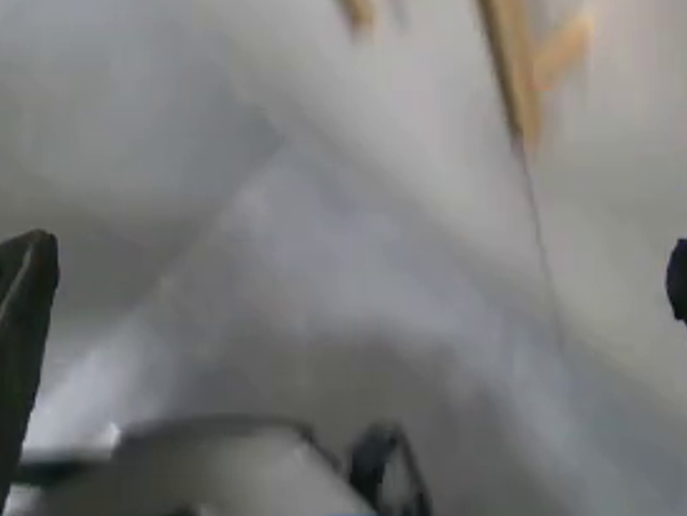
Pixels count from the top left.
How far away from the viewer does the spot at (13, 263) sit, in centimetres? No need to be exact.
11 cm
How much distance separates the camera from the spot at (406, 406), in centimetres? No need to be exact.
83 cm
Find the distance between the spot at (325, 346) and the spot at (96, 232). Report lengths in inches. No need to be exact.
11 in
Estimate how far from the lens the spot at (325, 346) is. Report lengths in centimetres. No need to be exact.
88 cm
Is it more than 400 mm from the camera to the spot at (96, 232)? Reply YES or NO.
YES
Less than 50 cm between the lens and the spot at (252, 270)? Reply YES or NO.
NO
